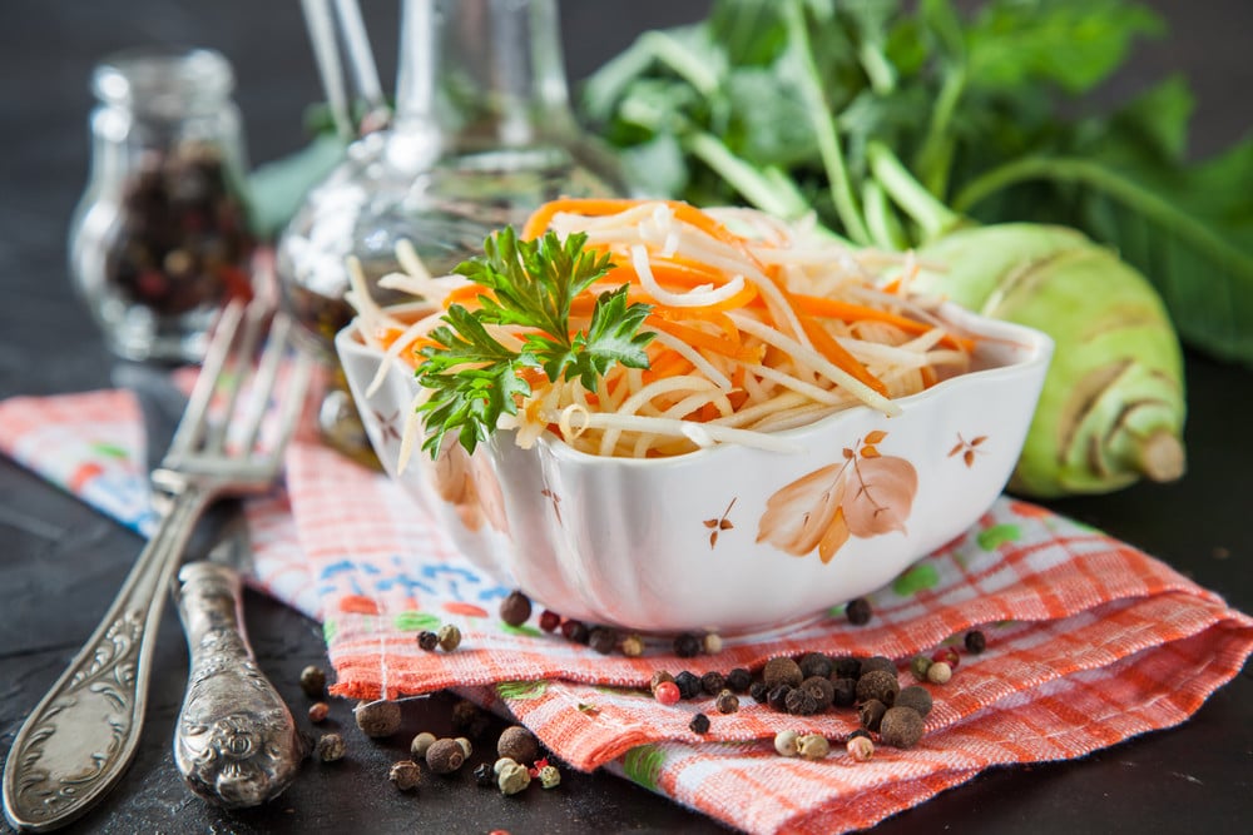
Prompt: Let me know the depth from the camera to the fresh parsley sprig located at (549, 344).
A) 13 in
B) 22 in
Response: A

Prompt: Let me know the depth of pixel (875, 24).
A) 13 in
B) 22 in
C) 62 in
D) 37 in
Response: B

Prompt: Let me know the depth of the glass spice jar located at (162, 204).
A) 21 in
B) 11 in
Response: A

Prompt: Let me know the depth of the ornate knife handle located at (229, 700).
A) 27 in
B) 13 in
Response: B

